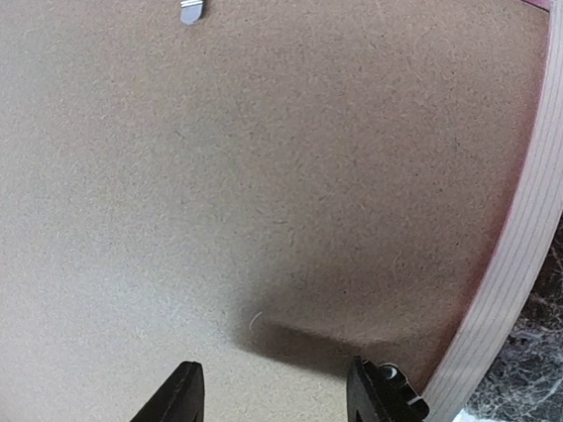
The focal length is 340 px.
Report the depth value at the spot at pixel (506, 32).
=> 7.5 centimeters
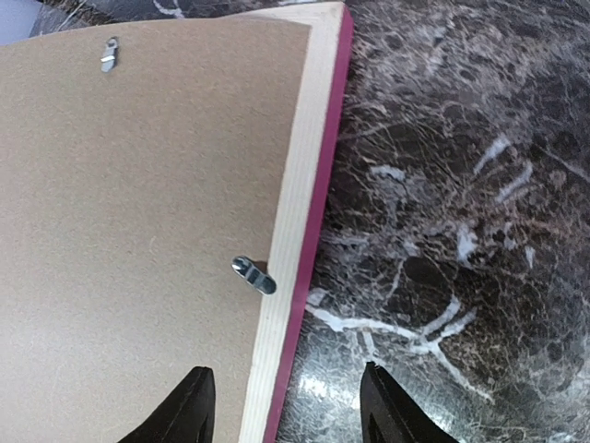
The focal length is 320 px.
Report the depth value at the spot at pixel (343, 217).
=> 14.4 centimeters
